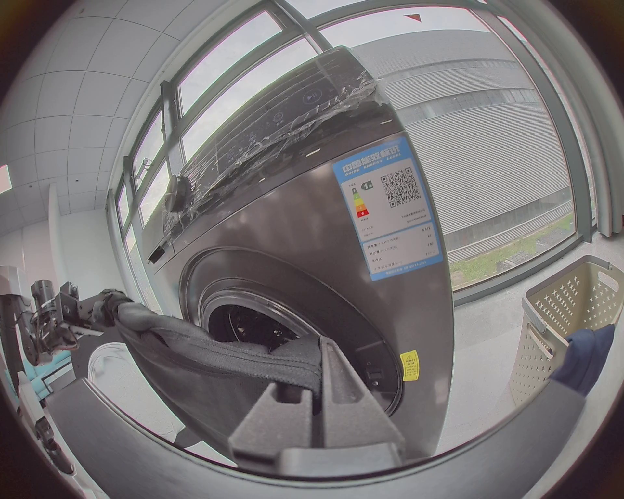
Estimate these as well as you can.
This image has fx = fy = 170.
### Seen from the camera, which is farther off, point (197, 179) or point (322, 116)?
Point (197, 179)

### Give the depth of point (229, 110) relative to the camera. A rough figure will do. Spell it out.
Ninety-nine centimetres

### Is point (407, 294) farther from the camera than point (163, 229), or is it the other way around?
Point (163, 229)

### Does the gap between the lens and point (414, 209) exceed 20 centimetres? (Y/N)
N

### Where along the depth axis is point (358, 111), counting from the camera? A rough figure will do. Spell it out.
Eleven centimetres

